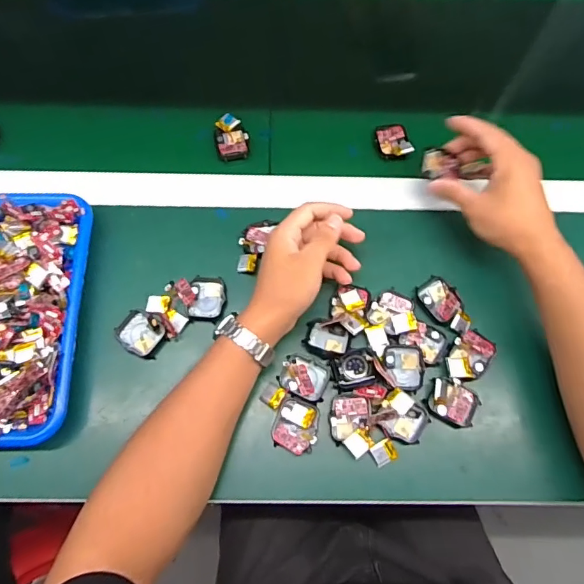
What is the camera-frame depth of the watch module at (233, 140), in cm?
55.0
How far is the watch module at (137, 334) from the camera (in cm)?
46.6
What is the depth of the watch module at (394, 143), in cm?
55.0
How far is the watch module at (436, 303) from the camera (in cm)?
48.2
